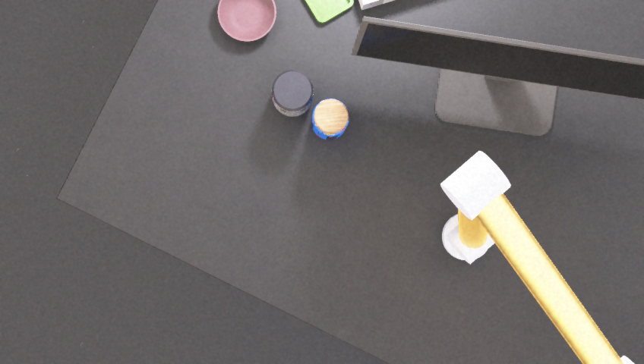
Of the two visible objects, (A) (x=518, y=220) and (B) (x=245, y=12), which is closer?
(A) (x=518, y=220)

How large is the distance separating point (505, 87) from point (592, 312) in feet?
1.470

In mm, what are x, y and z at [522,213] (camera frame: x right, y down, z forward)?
(371, 58, 2243)

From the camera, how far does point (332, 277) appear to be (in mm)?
2230

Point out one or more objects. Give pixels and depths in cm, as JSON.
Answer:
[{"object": "can", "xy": [292, 92], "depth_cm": 213.1}, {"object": "jar", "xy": [329, 119], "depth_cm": 211.3}]

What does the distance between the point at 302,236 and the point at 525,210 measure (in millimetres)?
416

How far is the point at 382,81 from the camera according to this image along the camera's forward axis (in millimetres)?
2246

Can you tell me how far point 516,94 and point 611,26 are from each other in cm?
22.3

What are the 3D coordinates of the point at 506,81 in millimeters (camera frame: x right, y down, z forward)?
(341, -187, 2241)

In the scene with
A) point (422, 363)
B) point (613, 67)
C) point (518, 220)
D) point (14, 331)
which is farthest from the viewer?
point (14, 331)

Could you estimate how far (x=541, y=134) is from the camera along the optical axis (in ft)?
7.350

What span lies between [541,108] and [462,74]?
6.32 inches

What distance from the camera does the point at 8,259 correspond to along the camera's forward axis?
287.0cm

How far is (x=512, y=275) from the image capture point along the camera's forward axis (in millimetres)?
2238

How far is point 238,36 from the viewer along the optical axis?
222.3 centimetres

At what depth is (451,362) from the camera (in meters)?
2.229

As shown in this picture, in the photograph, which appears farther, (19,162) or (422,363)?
(19,162)

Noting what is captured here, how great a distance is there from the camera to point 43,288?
2.870 meters
